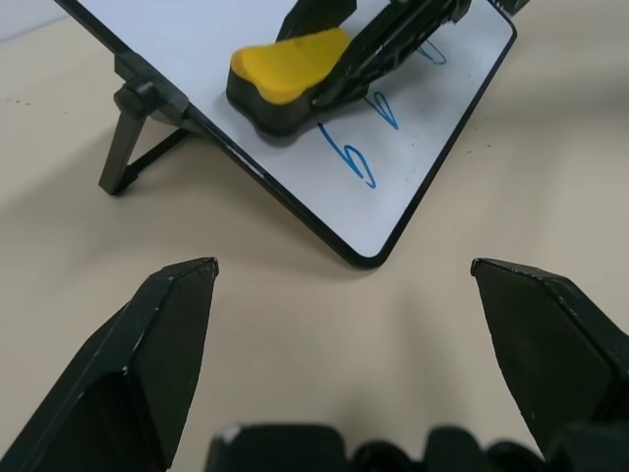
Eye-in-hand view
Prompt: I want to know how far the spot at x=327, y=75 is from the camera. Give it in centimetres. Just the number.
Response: 16.1

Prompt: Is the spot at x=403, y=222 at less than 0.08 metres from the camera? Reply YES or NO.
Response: NO

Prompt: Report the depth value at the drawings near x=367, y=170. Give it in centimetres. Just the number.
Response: 19.0

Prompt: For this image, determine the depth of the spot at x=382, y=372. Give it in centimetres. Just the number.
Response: 14.6

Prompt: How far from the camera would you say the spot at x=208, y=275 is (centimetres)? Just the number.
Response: 10.2

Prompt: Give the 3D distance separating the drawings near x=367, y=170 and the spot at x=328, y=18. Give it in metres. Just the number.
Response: 0.075

